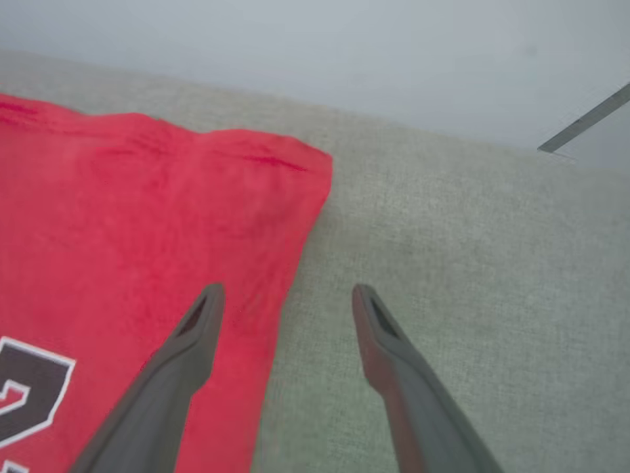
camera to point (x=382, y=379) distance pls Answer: 8.5 cm
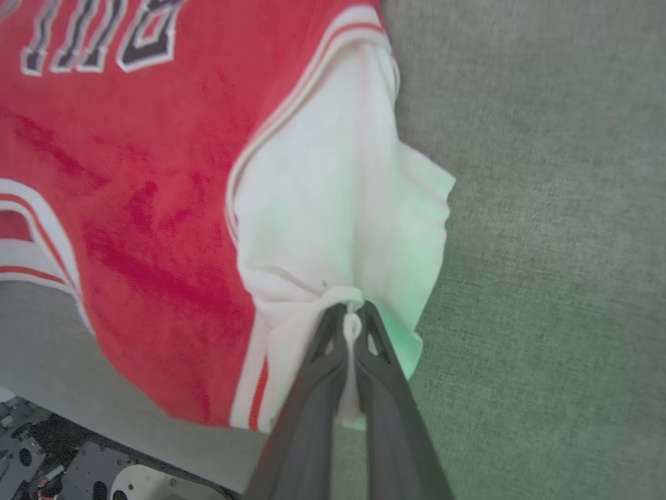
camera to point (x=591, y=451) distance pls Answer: 11.3 cm
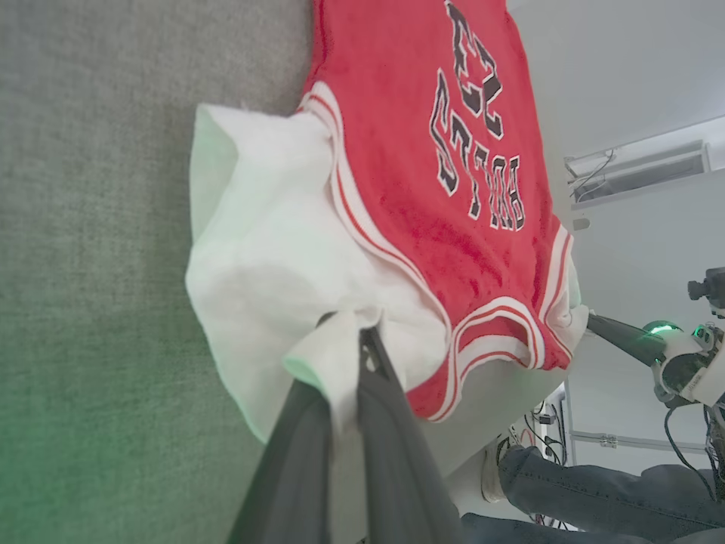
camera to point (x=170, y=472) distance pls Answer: 12.6 cm
